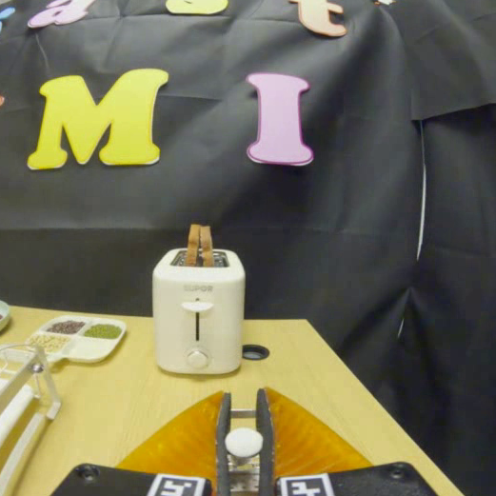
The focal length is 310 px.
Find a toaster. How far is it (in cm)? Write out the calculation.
Location: (196, 292)
Edge pixels: (154, 310), (243, 312)
Size in pixels = sqrt((243 - 154)**2 + (312 - 310)**2) = 89 px
True size ~ 11.2 cm
Depth = focal length * true size / size in pixels = 310 * 11.2 / 89 = 39.0 cm
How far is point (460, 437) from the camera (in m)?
0.52
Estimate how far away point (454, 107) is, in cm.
54.7
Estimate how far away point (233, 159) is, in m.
0.67
